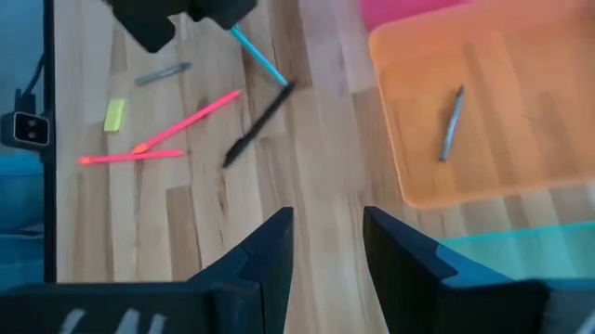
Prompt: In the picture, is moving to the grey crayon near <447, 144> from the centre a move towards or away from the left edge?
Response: Away from

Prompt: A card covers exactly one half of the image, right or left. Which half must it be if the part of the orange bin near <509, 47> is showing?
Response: Left

